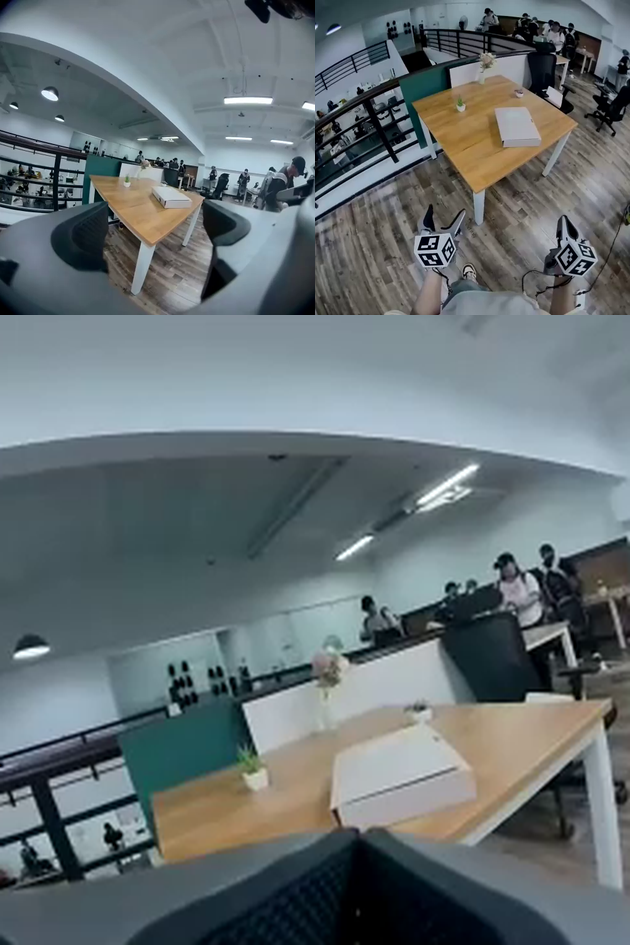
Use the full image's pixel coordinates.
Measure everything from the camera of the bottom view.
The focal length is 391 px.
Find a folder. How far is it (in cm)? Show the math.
Pixel: (399, 769)
Edges: (331, 799), (460, 757)
Size in the image = √((460 − 331)² + (799 − 757)²) = 136 px
Actual size ≈ 23.7 cm
Distance from the camera = focal length × actual size / size in the image = 391 × 23.7 / 136 = 68.1 cm
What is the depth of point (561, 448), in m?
3.412
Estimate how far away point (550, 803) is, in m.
1.844
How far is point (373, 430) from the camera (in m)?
2.080
